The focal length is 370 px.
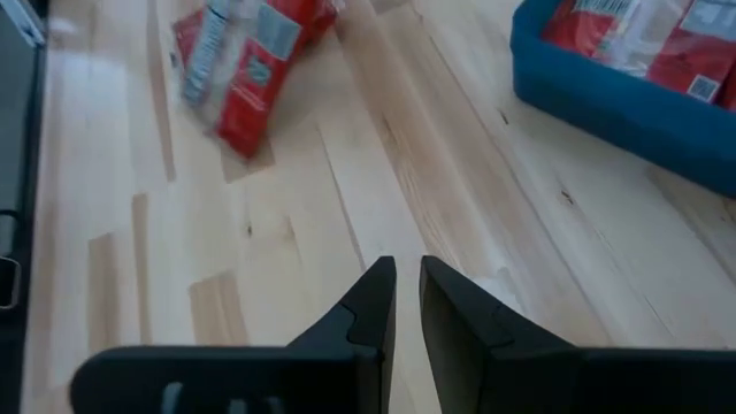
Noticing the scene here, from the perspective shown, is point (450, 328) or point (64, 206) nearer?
point (450, 328)

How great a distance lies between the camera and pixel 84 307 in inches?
11.56

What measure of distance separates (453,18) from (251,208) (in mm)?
249

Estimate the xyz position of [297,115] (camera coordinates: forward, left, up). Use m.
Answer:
(0.329, 0.067, 0.083)

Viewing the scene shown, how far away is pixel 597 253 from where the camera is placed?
9.24 inches

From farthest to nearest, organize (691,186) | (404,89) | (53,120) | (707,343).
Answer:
(53,120), (404,89), (691,186), (707,343)

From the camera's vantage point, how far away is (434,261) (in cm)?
10.0

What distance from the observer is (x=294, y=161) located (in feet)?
1.01

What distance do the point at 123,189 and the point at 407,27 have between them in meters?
0.30

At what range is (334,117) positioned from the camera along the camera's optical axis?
320 mm

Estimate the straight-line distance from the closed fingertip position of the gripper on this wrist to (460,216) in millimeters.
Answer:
162

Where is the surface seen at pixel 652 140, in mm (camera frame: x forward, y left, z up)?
(232, -179, 43)

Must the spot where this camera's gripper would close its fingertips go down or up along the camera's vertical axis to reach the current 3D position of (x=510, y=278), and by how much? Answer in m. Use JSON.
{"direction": "down", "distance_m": 0.027}

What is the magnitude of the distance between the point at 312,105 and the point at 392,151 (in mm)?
91

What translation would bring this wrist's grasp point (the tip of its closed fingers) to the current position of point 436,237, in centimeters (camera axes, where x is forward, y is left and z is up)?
(15.0, -3.5, -0.2)

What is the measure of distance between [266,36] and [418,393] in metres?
0.28

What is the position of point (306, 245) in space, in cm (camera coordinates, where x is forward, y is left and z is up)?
(27.7, 4.9, -2.7)

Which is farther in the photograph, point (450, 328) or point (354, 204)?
point (354, 204)

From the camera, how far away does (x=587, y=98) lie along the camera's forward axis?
0.24m

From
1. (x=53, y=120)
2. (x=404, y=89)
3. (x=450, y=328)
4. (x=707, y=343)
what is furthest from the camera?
(x=53, y=120)

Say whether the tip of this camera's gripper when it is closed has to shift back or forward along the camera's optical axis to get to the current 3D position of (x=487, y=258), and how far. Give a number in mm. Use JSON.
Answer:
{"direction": "forward", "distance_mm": 138}

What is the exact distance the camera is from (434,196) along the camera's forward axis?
272mm

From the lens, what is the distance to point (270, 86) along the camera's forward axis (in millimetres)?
293

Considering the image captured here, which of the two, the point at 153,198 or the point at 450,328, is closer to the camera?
the point at 450,328

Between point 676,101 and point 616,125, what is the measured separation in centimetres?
4.3

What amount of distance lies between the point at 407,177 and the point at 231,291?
15.7 centimetres

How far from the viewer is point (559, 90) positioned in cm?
24.8
